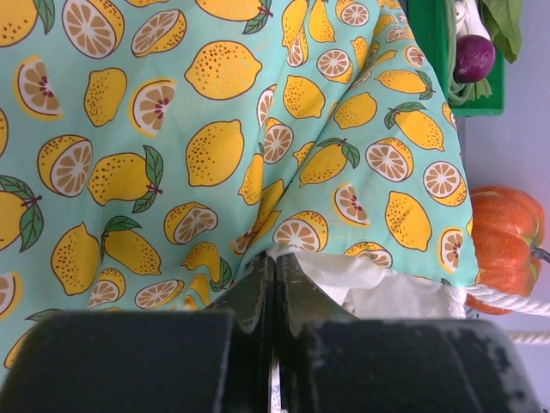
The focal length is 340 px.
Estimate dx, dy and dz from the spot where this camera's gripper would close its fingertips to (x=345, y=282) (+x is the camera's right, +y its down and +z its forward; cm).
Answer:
(3.2, 1.4, 0.1)

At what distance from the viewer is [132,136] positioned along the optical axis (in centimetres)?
11.1

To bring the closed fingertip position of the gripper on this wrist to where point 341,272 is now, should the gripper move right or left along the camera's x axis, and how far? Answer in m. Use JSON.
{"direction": "right", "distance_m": 0.029}

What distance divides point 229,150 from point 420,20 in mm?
523

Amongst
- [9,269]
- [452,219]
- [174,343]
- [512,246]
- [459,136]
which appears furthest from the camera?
[459,136]

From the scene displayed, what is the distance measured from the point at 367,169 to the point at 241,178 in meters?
0.054

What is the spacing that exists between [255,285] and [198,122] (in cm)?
5.7

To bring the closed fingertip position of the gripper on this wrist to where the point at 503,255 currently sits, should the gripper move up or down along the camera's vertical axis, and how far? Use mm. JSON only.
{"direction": "down", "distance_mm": 56}

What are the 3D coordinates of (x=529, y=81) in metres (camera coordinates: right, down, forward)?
(0.459, -0.231, 0.613)

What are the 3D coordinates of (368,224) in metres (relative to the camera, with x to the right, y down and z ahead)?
(0.034, 0.007, 0.132)

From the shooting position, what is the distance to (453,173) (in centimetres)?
14.7

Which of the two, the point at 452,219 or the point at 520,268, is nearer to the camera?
the point at 452,219

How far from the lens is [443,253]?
13.5 cm

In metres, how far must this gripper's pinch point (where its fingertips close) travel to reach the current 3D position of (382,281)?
0.053

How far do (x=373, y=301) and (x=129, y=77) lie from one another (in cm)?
13.5

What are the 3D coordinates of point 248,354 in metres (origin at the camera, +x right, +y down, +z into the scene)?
(-0.004, 0.021, 0.048)

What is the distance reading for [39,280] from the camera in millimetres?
121

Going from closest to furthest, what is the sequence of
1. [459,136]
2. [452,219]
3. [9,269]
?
[9,269] → [452,219] → [459,136]

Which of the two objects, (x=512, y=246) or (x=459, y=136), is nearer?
(x=512, y=246)

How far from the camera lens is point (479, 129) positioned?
2.253 ft

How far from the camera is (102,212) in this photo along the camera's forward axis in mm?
117

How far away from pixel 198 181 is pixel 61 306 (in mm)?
74

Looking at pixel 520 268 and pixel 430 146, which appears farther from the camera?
pixel 520 268

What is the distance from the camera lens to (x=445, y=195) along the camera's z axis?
0.142 m

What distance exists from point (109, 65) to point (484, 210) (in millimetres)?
596

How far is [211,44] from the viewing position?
0.111 metres

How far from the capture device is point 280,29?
4.74 inches
